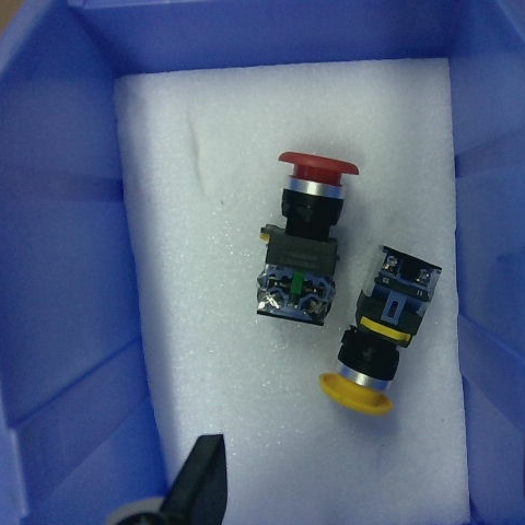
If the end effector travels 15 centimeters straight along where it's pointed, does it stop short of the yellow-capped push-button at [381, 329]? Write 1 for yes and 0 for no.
0

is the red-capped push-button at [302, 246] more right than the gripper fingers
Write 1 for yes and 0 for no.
0

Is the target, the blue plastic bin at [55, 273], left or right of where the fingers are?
Left.

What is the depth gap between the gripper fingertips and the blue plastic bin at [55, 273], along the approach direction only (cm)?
Roughly 4 centimeters.

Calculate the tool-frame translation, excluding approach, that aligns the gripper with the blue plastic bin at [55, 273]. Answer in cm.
12 centimeters to the left, 5 centimeters up.

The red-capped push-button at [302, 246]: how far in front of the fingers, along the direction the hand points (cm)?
Roughly 8 centimeters.

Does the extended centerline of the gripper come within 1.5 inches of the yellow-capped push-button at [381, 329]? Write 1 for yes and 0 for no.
1

